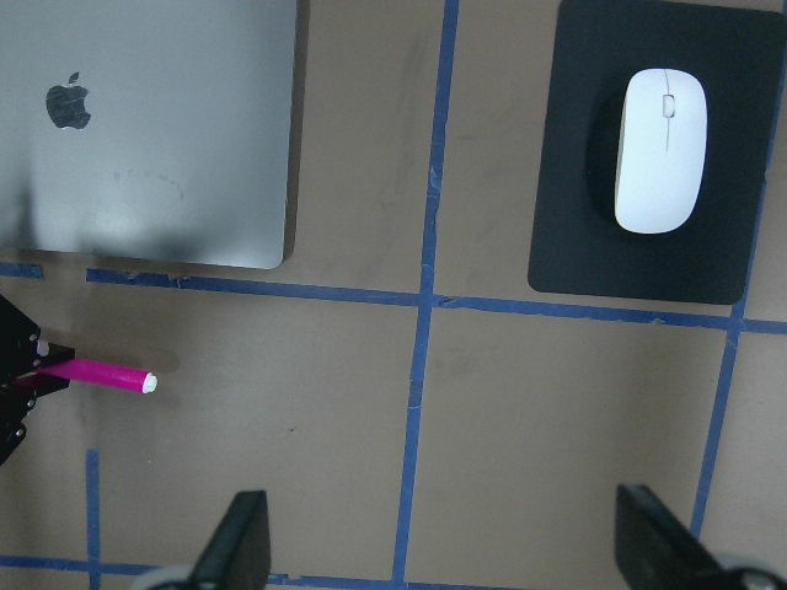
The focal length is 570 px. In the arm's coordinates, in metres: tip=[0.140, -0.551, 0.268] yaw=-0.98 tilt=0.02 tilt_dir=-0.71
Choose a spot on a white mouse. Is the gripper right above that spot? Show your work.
White mouse: at (665, 110)
Where the gripper would land: (406, 333)
Error right in the image ≈ 0.177 m
Error up in the image ≈ 0.155 m
Image right, in the arm's axes = (cos(yaw), sin(yaw)) = (cos(-0.98), sin(-0.98)) = (0.557, -0.830)
Image up, in the arm's axes = (-sin(yaw), cos(yaw)) = (0.830, 0.557)
Move = error right · image right + error up · image up = 0.177 · (0.557, -0.830) + 0.155 · (0.830, 0.557) = (0.227, -0.061) m
Target = tip + move = (0.140, -0.551) + (0.227, -0.061) = (0.367, -0.612) m
Distance to move = √(0.227² + (-0.061)²) = 0.235 m
Lined up (within 0.02 m)? 0.235 ≥ 0.02, so no
